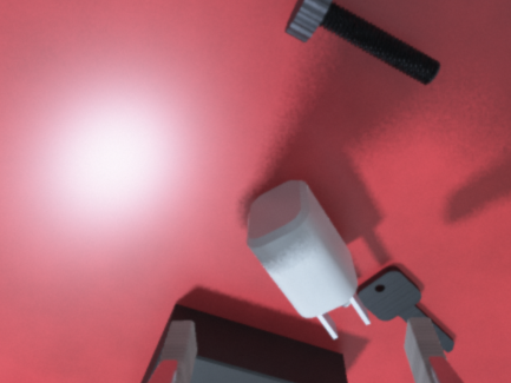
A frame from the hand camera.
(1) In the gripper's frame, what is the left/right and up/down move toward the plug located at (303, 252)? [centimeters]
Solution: 0.1 right, then 2.2 up
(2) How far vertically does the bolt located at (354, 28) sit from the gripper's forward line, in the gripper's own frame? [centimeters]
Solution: 8.4 up
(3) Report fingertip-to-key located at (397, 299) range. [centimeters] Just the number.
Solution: 5.9
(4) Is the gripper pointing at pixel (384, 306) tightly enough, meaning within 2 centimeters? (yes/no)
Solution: No.
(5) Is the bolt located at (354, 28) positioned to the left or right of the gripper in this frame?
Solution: right
